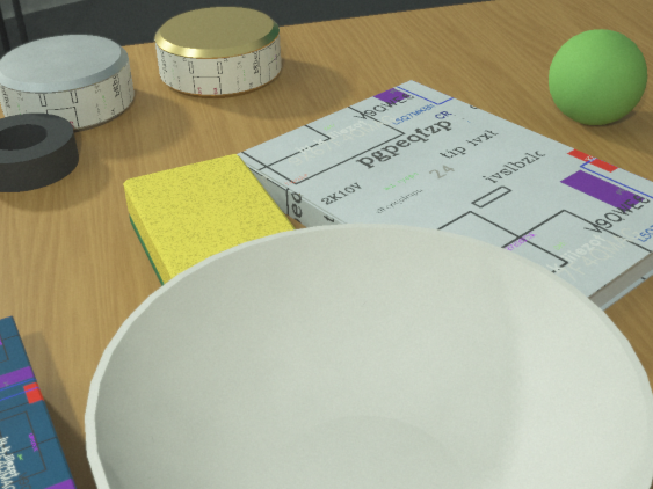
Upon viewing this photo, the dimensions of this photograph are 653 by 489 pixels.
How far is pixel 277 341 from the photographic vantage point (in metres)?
0.36

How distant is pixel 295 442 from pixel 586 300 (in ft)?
0.39

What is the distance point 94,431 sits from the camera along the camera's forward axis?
270 mm

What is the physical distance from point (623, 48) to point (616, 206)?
4.75 inches

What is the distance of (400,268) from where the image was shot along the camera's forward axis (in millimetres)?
360

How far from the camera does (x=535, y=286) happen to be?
0.33m

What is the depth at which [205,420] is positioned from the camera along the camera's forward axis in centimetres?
33.0

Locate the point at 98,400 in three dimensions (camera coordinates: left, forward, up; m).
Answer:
(0.073, 0.281, -0.050)

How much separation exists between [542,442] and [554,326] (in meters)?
0.04

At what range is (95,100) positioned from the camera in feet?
1.80

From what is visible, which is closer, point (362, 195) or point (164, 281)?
point (164, 281)

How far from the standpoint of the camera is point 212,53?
0.57m

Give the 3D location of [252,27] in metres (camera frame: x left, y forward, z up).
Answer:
(0.050, 0.600, 0.147)

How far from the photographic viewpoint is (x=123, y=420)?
0.970 feet

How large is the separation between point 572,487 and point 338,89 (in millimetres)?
362

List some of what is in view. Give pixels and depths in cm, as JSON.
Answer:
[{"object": "book", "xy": [479, 188], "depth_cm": 45.8}, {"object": "bowl", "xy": [371, 416], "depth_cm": 34.7}, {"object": "can", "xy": [218, 52], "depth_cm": 57.0}]
